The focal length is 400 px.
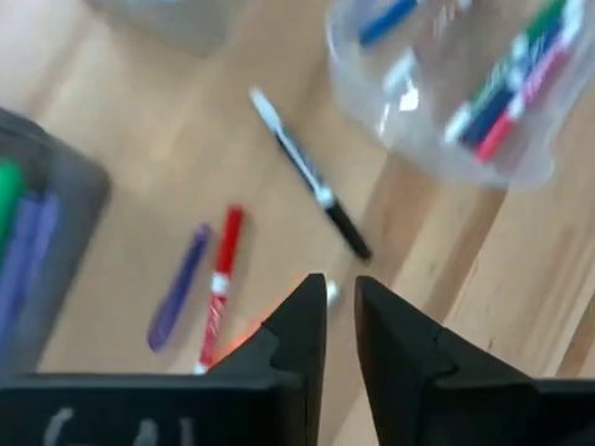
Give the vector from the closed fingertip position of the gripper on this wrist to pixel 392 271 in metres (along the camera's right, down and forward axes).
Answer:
(0.051, 0.013, 0.164)

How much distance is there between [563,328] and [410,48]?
223mm

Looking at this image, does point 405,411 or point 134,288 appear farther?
point 134,288

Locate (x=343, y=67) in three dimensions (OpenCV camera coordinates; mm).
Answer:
(32, -107, 277)

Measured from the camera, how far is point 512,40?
27.9cm

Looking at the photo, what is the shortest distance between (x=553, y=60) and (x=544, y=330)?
186 millimetres

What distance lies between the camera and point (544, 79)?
278 mm

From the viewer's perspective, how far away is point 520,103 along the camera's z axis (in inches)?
10.34

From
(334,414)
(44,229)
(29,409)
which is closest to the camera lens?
(29,409)

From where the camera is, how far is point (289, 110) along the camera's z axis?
0.905 feet

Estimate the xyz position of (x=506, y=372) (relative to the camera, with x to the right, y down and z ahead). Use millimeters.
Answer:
(32, 23, 59)

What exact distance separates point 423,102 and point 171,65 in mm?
174

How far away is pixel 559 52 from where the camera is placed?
26.6cm

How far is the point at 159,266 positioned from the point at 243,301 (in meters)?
0.06

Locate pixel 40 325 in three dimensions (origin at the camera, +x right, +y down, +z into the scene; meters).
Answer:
(-0.162, 0.064, 0.255)

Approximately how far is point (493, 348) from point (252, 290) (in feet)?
0.56

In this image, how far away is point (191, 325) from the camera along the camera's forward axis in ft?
0.88

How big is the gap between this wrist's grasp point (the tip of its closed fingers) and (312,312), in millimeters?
31

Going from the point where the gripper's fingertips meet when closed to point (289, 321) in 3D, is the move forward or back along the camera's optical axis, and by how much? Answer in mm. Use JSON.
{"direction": "back", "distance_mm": 34}

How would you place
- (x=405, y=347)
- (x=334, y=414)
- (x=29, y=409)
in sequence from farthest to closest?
(x=334, y=414) > (x=405, y=347) > (x=29, y=409)

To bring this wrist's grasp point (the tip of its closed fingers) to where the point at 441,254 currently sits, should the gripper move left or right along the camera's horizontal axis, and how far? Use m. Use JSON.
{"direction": "right", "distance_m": 0.086}

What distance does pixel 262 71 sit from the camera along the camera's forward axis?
0.28m

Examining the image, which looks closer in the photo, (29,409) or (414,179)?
(29,409)

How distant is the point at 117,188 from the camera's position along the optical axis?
27.2cm

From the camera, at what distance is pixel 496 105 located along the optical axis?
0.26 meters

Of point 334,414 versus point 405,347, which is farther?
point 334,414

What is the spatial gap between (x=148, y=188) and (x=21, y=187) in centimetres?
7.4
